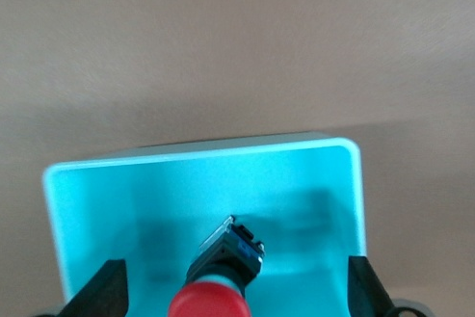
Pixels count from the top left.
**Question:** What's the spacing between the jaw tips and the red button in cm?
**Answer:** 2.7 cm

